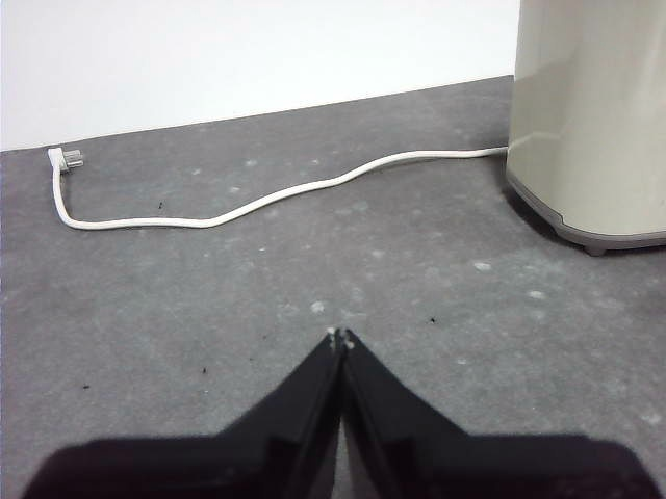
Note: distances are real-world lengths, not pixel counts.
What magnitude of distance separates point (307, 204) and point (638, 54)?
11.17 inches

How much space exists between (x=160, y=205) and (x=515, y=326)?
36.2 cm

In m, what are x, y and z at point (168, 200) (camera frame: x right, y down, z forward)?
(-0.180, -0.052, 0.495)

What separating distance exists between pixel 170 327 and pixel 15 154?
20.58 inches

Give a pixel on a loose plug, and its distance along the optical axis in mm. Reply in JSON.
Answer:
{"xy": [66, 158], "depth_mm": 590}

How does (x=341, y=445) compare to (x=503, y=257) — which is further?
(x=503, y=257)

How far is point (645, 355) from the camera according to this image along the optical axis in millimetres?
262

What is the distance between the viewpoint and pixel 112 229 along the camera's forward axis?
45.3 cm

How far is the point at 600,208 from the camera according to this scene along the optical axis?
315mm

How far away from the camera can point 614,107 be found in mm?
281

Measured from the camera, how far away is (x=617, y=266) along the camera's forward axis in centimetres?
32.8

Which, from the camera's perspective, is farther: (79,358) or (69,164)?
(69,164)

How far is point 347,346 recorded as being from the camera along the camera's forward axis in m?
0.118

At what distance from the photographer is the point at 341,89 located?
0.723m

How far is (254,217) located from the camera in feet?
1.451

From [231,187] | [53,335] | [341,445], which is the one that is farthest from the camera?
[231,187]

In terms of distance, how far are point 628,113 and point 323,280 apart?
8.70 inches

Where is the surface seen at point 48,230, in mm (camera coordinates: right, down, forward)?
(-286, -20, 465)
